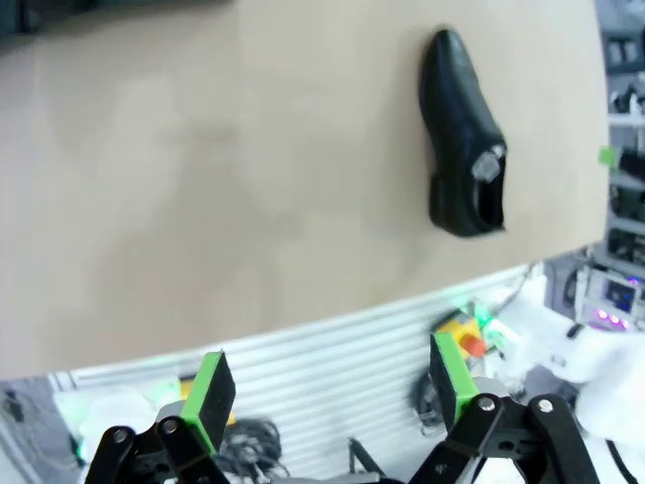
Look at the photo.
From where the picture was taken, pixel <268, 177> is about 39.1cm away.
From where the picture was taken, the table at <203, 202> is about 37.2cm away.
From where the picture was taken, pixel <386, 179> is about 43.9cm away.
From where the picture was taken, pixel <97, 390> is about 49.1cm away.
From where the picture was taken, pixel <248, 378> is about 59.3cm away.
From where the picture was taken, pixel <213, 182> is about 37.1cm away.
